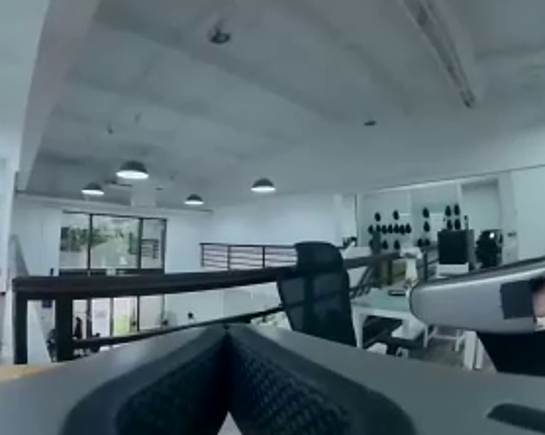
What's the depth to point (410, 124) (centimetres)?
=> Looks like 556.4 cm.
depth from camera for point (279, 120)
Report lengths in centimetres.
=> 571.9 cm or so.
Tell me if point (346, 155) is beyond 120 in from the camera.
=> Yes
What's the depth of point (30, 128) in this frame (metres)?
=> Roughly 2.203 m from the viewpoint.
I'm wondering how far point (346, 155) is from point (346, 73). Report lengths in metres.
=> Close to 2.345 m.
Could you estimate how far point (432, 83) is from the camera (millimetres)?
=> Estimated at 4366 mm.
